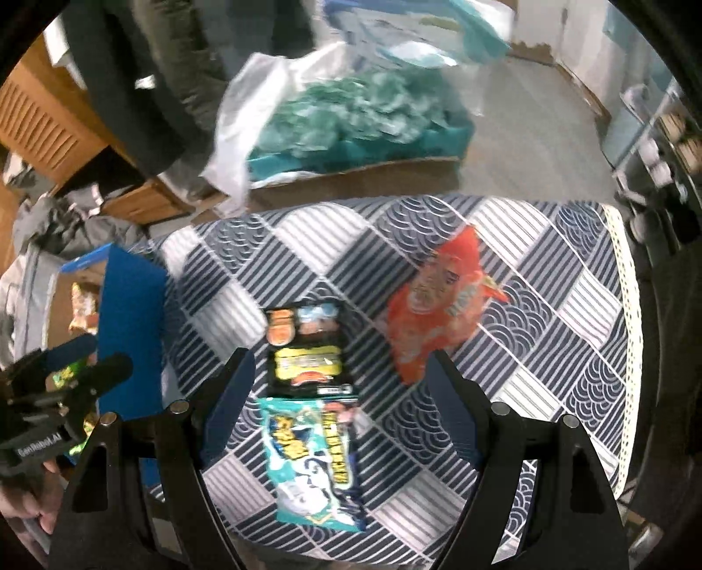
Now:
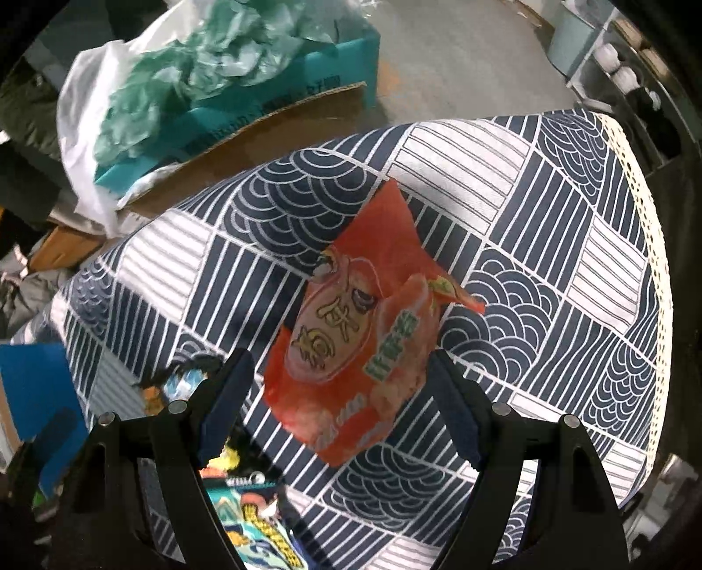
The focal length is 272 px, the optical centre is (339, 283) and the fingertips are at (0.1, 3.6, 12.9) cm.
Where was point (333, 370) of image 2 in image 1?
[429, 309]
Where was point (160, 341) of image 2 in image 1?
[297, 283]
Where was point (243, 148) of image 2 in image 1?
[362, 177]
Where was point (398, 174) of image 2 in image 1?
[475, 223]
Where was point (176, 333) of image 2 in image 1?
[313, 280]
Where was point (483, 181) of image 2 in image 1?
[518, 237]
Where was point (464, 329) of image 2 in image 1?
[494, 316]
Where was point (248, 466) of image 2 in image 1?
[343, 378]
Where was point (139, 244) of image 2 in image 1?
[305, 216]
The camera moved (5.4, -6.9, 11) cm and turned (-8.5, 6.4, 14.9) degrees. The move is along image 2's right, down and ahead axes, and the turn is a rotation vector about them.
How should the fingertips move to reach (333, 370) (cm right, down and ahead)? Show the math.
In image 1: (429, 309)
Lens distortion: small
Corrected for the turn = (429, 309) rotated by (8.5, -6.4, -14.9) degrees = (395, 249)
Disparity in y = 249 − 370 = -121 px
Pixels from centre = 249 − 283 = -34 px
Depth = (focal length × move down − pixels from centre × move ahead) ÷ disparity = (272 × (-6.9) − (-34) × 11) ÷ (-121) = (-1876.8 − (-374)) ÷ (-121) = -1502.8 ÷ (-121) = 12.4 cm
Right of the camera = (x − centre x) × depth ÷ focal length = (333 − 339) × 12.4 ÷ 272 = -0.3 cm
Down from the camera = (y − centre y) × depth ÷ focal length = (370 − 283) × 12.4 ÷ 272 = 4.0 cm
From the fingertips = (right, down, depth) − fingertips = (-0.3, 4.0, 12.4) − (0.1, 3.6, 12.9) = (-0.4, 0.4, -0.5) cm
Between the fingers? yes
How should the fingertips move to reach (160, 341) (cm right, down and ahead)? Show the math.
In image 1: (297, 283)
Lens distortion: too large to triangulate
Depth ≈ 16.7 cm
Right of the camera ≈ -13.3 cm
Down from the camera ≈ 4.3 cm
From the fingertips = (right, down, depth) − fingertips = (-13.3, 4.3, 16.7) − (0.1, 3.6, 12.9) = (-13.4, 0.7, 3.8) cm
Between the fingers? no
